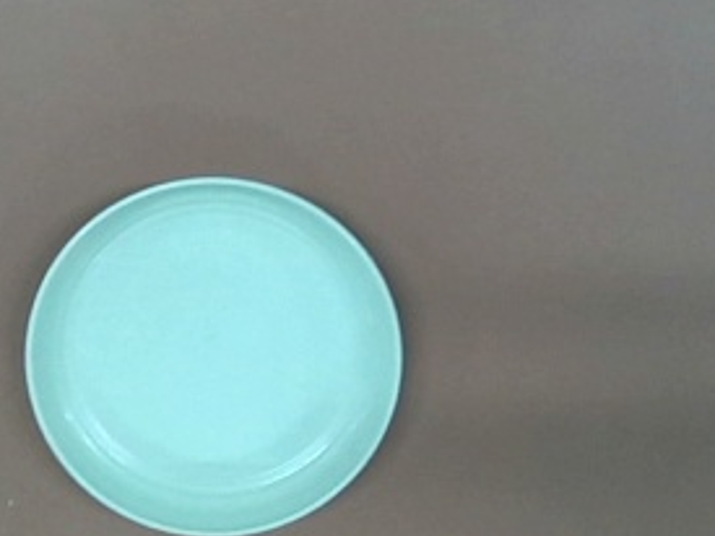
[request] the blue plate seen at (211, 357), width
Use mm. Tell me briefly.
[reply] Just about 199 millimeters.
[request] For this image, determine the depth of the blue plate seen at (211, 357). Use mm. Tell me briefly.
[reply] Somewhere near 553 millimeters.
